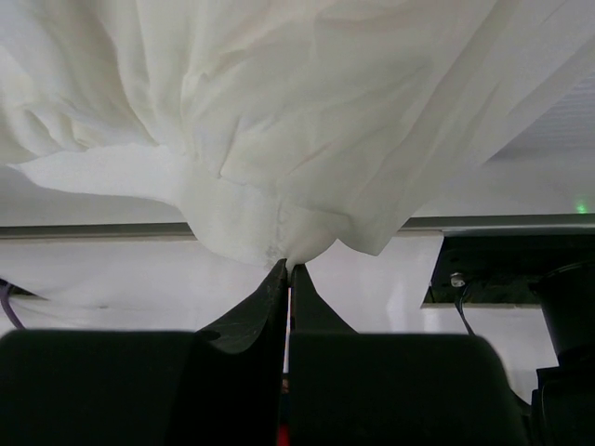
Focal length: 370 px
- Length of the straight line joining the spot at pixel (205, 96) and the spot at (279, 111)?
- About 31 mm, straight-line.
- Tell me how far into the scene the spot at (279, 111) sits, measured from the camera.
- The spot at (279, 111) sits about 152 mm away.
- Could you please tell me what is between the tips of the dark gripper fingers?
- A bit of white fabric
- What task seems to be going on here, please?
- The gripper seems to be grasping or handling a piece of cloth.
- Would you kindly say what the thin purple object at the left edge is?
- It looks like a purple cable or cord.
